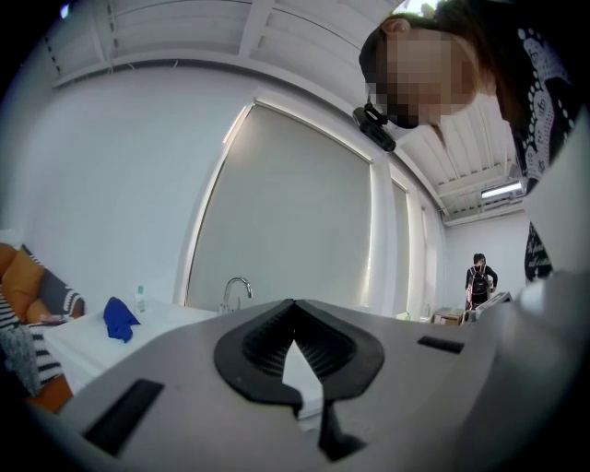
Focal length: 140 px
depth of point (232, 320)
(in cm) About 7.3 centimetres
From the camera, how far is point (284, 135) (cm)? About 113.0 centimetres
Estimate how far from the lens the faucet is. (in cm) About 56.7 centimetres
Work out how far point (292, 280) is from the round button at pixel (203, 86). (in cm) Round button not visible
